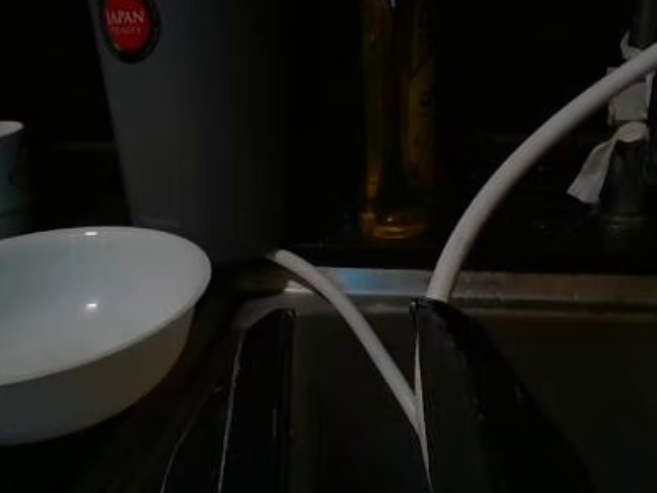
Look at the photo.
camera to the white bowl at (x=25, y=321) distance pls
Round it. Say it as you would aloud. thirty-four centimetres
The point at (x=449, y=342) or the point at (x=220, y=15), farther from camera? the point at (x=220, y=15)
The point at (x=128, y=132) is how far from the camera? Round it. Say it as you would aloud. forty-one centimetres
